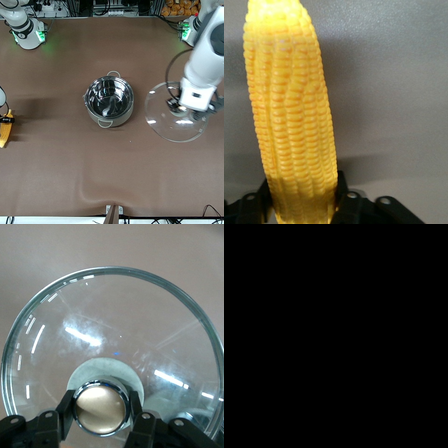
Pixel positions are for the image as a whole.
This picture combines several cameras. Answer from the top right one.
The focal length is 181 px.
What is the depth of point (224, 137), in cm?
14.3
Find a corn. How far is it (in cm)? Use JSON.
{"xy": [291, 117], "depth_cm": 9.4}
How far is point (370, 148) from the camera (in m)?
0.144
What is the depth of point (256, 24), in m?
0.086
